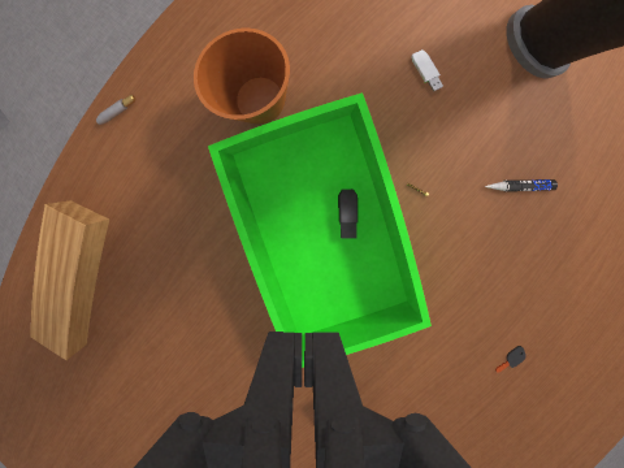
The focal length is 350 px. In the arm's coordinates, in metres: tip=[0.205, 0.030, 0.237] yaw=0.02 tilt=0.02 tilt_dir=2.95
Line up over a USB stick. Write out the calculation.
USB stick: pixel (427, 69)
Where the gripper would land: (309, 233)
Offset right in the picture ≈ 0.118 m
Offset up in the picture ≈ 0.170 m
Picture right, in the arm's axes = (cos(yaw), sin(yaw)) = (cos(0.02), sin(0.02)) = (1.000, 0.020)
Picture up, in the arm's axes = (-sin(yaw), cos(yaw)) = (-0.020, 1.000)
Move = offset right × picture right + offset up × picture up = 0.118 × (1.000, 0.020) + 0.170 × (-0.020, 1.000) = (0.115, 0.172) m
Target = tip + move = (0.205, 0.030) + (0.115, 0.172) = (0.320, 0.202) m
Distance to move = √(0.115² + 0.172²) = 0.207 m
Lined up already (within 0.02 m)? 0.207 ≥ 0.02, so no
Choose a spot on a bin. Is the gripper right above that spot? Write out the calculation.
Bin: pixel (306, 225)
Where the gripper would land: (309, 233)
Offset right in the picture ≈ -0.004 m
Offset up in the picture ≈ 0.008 m
Picture right, in the arm's axes = (cos(yaw), sin(yaw)) = (cos(0.02), sin(0.02)) = (1.000, 0.020)
Picture up, in the arm's axes = (-sin(yaw), cos(yaw)) = (-0.020, 1.000)
Move = offset right × picture right + offset up × picture up = -0.004 × (1.000, 0.020) + 0.008 × (-0.020, 1.000) = (-0.004, 0.008) m
Target = tip + move = (0.205, 0.030) + (-0.004, 0.008) = (0.201, 0.038) m
Distance to move = √((-0.004)² + 0.008²) = 0.009 m
Lined up (within 0.02 m)? 0.009 < 0.02, so yes
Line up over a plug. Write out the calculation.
Plug: pixel (347, 213)
Where the gripper would land: (309, 233)
Offset right in the picture ≈ 0.035 m
Offset up in the picture ≈ 0.021 m
Picture right, in the arm's axes = (cos(yaw), sin(yaw)) = (cos(0.02), sin(0.02)) = (1.000, 0.020)
Picture up, in the arm's axes = (-sin(yaw), cos(yaw)) = (-0.020, 1.000)
Move = offset right × picture right + offset up × picture up = 0.035 × (1.000, 0.020) + 0.021 × (-0.020, 1.000) = (0.035, 0.022) m
Target = tip + move = (0.205, 0.030) + (0.035, 0.022) = (0.240, 0.052) m
Distance to move = √(0.035² + 0.022²) = 0.041 m
Lined up already (within 0.02 m)? 0.041 ≥ 0.02, so no
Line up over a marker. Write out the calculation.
Marker: pixel (525, 185)
Where the gripper would land: (309, 233)
Offset right in the picture ≈ 0.234 m
Offset up in the picture ≈ 0.055 m
Picture right, in the arm's axes = (cos(yaw), sin(yaw)) = (cos(0.02), sin(0.02)) = (1.000, 0.020)
Picture up, in the arm's axes = (-sin(yaw), cos(yaw)) = (-0.020, 1.000)
Move = offset right × picture right + offset up × picture up = 0.234 × (1.000, 0.020) + 0.055 × (-0.020, 1.000) = (0.233, 0.060) m
Target = tip + move = (0.205, 0.030) + (0.233, 0.060) = (0.438, 0.090) m
Distance to move = √(0.233² + 0.060²) = 0.241 m
Lined up already (within 0.02 m)? 0.241 ≥ 0.02, so no
